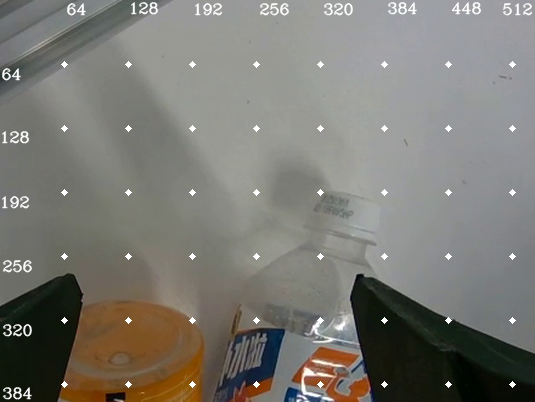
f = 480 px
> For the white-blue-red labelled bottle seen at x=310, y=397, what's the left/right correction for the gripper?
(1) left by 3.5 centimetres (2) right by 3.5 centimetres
2
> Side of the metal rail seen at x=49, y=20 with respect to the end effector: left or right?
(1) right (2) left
2
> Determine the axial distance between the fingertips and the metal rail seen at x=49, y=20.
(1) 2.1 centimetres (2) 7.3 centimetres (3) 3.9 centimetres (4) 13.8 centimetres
4
